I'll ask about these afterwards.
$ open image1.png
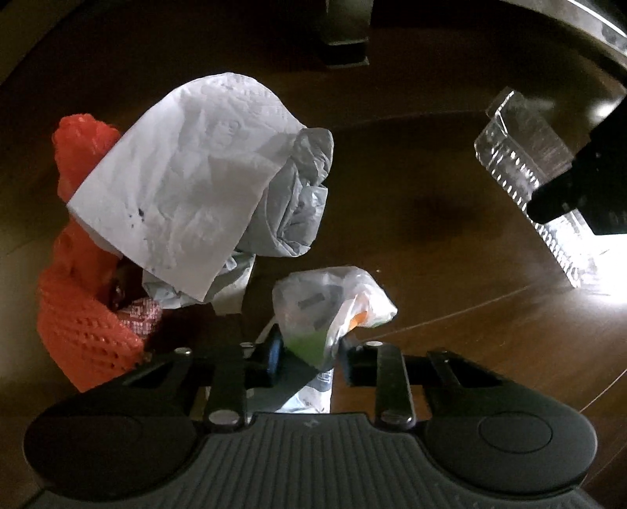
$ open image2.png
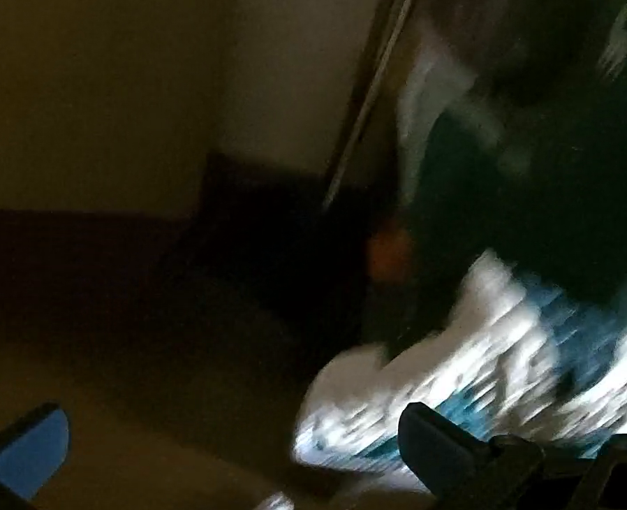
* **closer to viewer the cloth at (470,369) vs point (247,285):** The cloth at (470,369)
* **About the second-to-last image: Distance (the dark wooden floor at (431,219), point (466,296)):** 5 centimeters
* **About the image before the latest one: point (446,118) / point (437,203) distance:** 7 centimeters
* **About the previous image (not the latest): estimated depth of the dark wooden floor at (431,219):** 17 centimeters
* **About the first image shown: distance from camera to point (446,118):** 17 centimeters
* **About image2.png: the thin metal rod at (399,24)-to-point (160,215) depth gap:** 23 centimeters
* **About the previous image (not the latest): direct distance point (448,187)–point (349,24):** 13 centimeters
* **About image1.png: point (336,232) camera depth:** 17 centimeters
